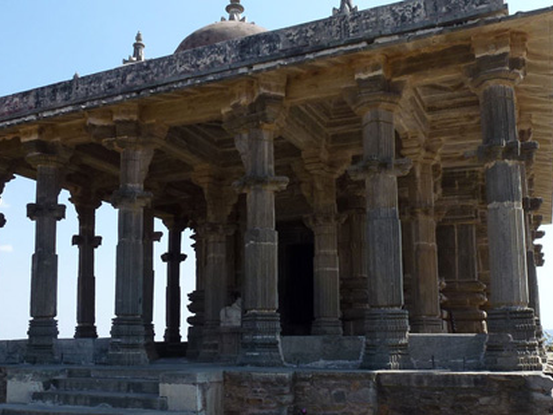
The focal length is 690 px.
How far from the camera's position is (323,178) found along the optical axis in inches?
565

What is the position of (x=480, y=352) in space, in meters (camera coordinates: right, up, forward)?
(2.76, -1.97, 9.55)

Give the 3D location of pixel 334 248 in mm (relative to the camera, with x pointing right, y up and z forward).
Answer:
(1150, -818, 13962)

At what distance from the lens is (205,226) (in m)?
15.4

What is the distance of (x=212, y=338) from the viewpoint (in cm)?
1505

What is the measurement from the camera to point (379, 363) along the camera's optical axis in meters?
9.44

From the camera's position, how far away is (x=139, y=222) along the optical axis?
12133mm

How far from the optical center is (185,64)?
12.0 m

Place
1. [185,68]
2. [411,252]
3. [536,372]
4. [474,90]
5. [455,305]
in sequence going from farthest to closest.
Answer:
1. [455,305]
2. [411,252]
3. [185,68]
4. [474,90]
5. [536,372]

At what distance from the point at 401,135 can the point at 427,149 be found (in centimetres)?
123

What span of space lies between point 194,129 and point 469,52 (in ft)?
21.1

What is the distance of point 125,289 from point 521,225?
649 centimetres

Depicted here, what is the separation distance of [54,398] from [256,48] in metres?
6.30

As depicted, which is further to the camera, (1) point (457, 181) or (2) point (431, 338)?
(1) point (457, 181)

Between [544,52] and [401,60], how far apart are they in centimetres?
205

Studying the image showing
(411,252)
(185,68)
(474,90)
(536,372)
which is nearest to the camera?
(536,372)

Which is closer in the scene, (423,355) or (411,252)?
(423,355)

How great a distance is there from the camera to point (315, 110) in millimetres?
13279

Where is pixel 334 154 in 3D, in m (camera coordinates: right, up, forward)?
(1.20, 1.10, 14.56)

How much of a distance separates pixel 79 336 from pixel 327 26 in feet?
32.5

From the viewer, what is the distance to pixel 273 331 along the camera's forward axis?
10.4m

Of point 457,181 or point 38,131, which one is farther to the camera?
point 457,181

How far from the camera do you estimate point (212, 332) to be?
1501 centimetres
